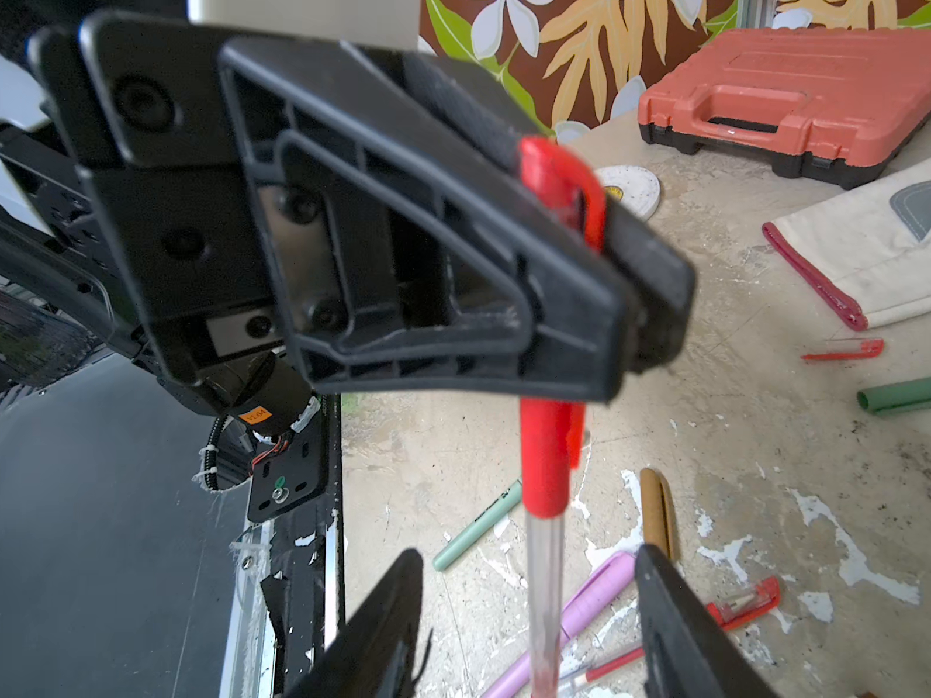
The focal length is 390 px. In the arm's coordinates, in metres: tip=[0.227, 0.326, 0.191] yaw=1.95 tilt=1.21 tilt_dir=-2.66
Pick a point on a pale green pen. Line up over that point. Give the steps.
Pale green pen: pixel (479, 528)
Going straight down, the gripper lands at: (608, 660)
Error right in the picture ≈ -0.081 m
Error up in the picture ≈ 0.071 m
Picture right, in the arm's axes = (cos(yaw), sin(yaw)) = (cos(1.95), sin(1.95)) = (-0.370, 0.929)
Picture up, in the arm's axes = (-sin(yaw), cos(yaw)) = (-0.929, -0.370)
Move = error right × picture right + error up × picture up = -0.081 × (-0.370, 0.929) + 0.071 × (-0.929, -0.370) = (-0.036, -0.102) m
Target = tip + move = (0.227, 0.326) + (-0.036, -0.102) = (0.191, 0.224) m
Length of the move = √((-0.036)² + (-0.102)²) = 0.108 m
Lined up already (within 0.02 m)? 0.108 ≥ 0.02, so no
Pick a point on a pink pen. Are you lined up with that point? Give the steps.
Pink pen: pixel (584, 597)
Going straight down, the gripper lands at: (608, 660)
Error right in the picture ≈ -0.010 m
Error up in the picture ≈ 0.027 m
Picture right, in the arm's axes = (cos(yaw), sin(yaw)) = (cos(1.95), sin(1.95)) = (-0.370, 0.929)
Picture up, in the arm's axes = (-sin(yaw), cos(yaw)) = (-0.929, -0.370)
Move = error right × picture right + error up × picture up = -0.010 × (-0.370, 0.929) + 0.027 × (-0.929, -0.370) = (-0.021, -0.019) m
Target = tip + move = (0.227, 0.326) + (-0.021, -0.019) = (0.206, 0.307) m
Length of the move = √((-0.021)² + (-0.019)²) = 0.028 m
Lined up (within 0.02 m)? 0.028 ≥ 0.02, so no
